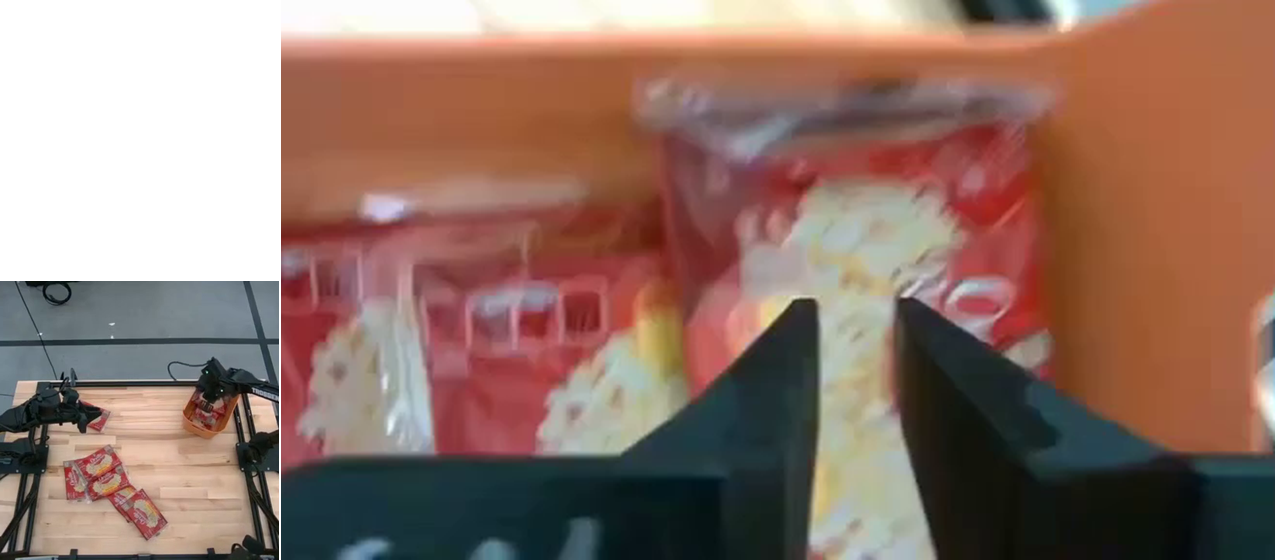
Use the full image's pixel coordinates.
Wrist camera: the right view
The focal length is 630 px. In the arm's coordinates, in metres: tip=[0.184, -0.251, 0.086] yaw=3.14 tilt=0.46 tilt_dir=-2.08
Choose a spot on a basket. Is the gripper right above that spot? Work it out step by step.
Basket: at (1137, 230)
Going straight down, the gripper lands at: (796, 293)
Offset right in the image ≈ 0.076 m
Offset up in the image ≈ 0.016 m
Image right, in the arm's axes = (cos(yaw), sin(yaw)) = (cos(3.14), sin(3.14)) = (-1.000, 0.002)
Image up, in the arm's axes = (-sin(yaw), cos(yaw)) = (-0.002, -1.000)
Move = offset right × image right + offset up × image up = 0.076 × (-1.000, 0.002) + 0.016 × (-0.002, -1.000) = (-0.076, -0.016) m
Goal = tip + move = (0.184, -0.251) + (-0.076, -0.016) = (0.108, -0.267) m
Distance to move = √((-0.076)² + (-0.016)²) = 0.078 m
Lined up (within 0.02 m)? 0.078 ≥ 0.02, so no
